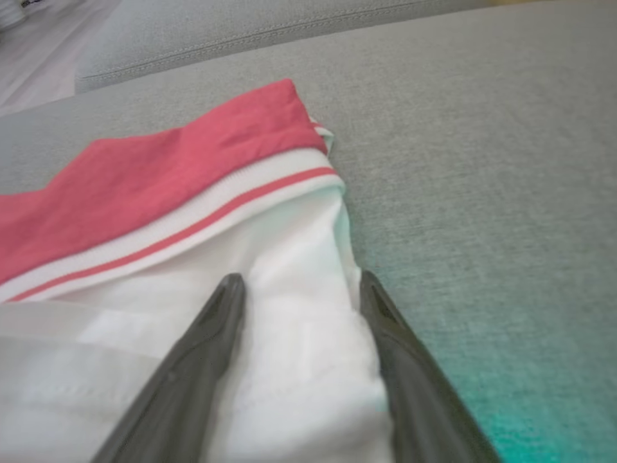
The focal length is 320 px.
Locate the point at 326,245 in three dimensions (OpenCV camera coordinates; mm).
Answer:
(6, 5, 98)

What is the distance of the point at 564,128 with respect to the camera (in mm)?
130

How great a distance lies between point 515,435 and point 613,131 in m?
0.125

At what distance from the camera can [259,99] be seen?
131mm

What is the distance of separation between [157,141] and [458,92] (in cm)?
13.6

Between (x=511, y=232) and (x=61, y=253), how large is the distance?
14.8cm

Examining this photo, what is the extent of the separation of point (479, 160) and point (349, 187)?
49 mm

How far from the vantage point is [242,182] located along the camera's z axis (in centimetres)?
10.7

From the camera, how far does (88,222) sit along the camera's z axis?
10.9cm

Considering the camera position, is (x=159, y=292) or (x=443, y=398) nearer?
(x=443, y=398)

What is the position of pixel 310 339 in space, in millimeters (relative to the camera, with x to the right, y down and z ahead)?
(1, 28, 81)

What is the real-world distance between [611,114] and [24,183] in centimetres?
27.5

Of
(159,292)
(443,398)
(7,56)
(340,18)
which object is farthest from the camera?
(7,56)

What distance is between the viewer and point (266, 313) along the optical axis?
9.1 cm

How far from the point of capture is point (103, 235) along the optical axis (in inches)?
4.14

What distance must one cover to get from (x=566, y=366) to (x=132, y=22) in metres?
0.548

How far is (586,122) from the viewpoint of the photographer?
5.16 inches

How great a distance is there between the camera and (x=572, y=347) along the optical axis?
0.260ft

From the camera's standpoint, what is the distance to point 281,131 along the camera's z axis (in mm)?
118

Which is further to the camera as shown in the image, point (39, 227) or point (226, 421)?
point (39, 227)

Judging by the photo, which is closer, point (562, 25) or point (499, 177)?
point (499, 177)

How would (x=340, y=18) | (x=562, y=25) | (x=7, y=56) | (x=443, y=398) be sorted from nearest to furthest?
(x=443, y=398)
(x=562, y=25)
(x=340, y=18)
(x=7, y=56)

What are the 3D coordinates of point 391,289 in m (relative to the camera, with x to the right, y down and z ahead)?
(0.025, 0.017, 0.094)
